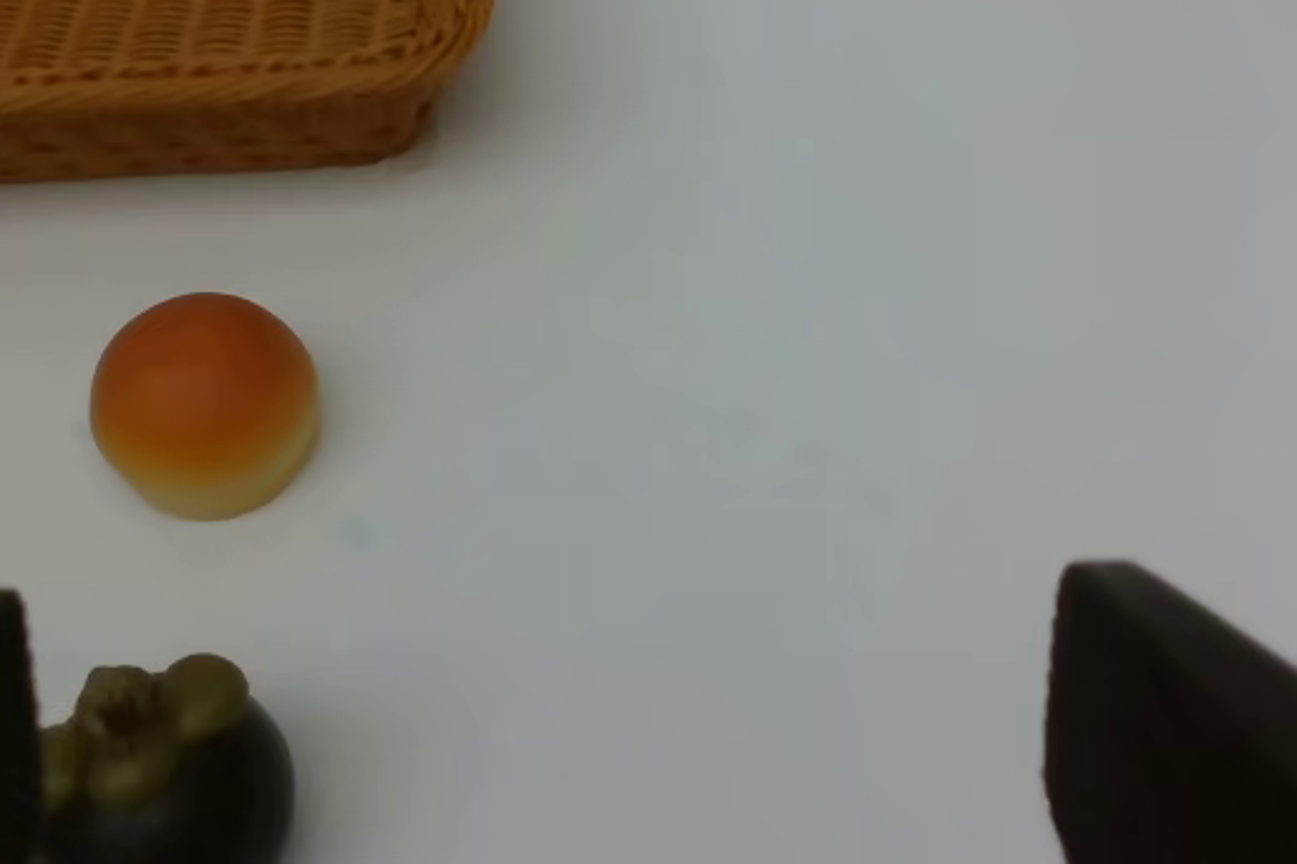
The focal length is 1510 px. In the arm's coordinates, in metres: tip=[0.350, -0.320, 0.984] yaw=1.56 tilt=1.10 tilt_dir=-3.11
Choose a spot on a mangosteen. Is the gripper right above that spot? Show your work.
Mangosteen: at (164, 779)
Where the gripper would land: below the picture
Gap right in the picture ≈ -0.096 m
Gap up in the picture ≈ 0.082 m
Picture right, in the arm's axes = (cos(yaw), sin(yaw)) = (cos(1.56), sin(1.56)) = (0.011, 1.000)
Picture up, in the arm's axes = (-sin(yaw), cos(yaw)) = (-1.000, 0.011)
Move = gap right × picture right + gap up × picture up = -0.096 × (0.011, 1.000) + 0.082 × (-1.000, 0.011) = (-0.083, -0.095) m
Target = tip + move = (0.350, -0.320) + (-0.083, -0.095) = (0.267, -0.415) m
Distance to move = √((-0.083)² + (-0.095)²) = 0.126 m
Lined up (within 0.02 m)? 0.126 ≥ 0.02, so no
